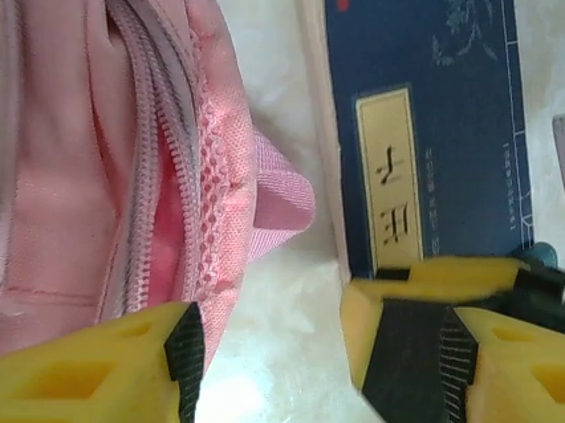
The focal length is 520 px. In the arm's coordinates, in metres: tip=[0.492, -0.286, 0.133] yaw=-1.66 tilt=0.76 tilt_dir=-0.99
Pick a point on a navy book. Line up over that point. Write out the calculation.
Navy book: pixel (421, 20)
Spot straight below the gripper: (197, 266)
Offset right in the image ≈ 0.121 m
Offset up in the image ≈ 0.087 m
Image right, in the arm's axes = (cos(yaw), sin(yaw)) = (cos(-1.66), sin(-1.66)) = (-0.089, -0.996)
Image up, in the arm's axes = (-sin(yaw), cos(yaw)) = (0.996, -0.089)
Move = offset right · image right + offset up · image up = 0.121 · (-0.089, -0.996) + 0.087 · (0.996, -0.089) = (0.076, -0.128) m
New position = tip + move = (0.492, -0.286) + (0.076, -0.128) = (0.568, -0.414) m
Distance to move = √(0.076² + (-0.128)²) = 0.149 m
Lined up before moving (within 0.02 m)? 0.149 ≥ 0.02, so no
